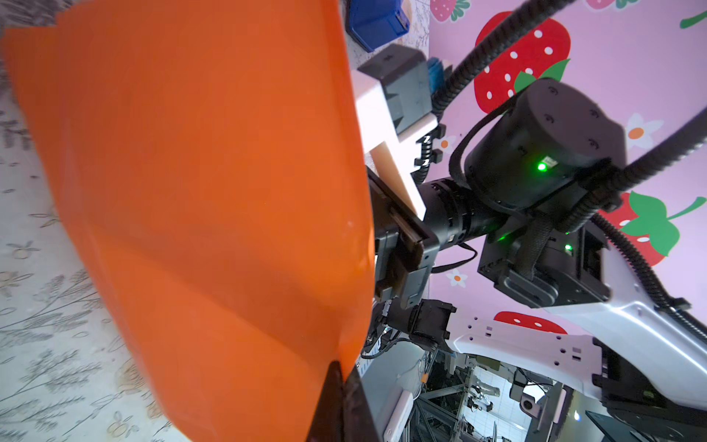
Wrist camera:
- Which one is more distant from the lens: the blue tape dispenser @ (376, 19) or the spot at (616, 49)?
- My answer is the spot at (616, 49).
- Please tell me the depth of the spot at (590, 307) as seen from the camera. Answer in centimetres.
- The depth is 18.6 centimetres.
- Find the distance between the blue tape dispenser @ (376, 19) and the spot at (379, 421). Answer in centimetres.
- About 75.1 centimetres, straight-line.
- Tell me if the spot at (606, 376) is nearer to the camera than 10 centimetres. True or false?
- False.
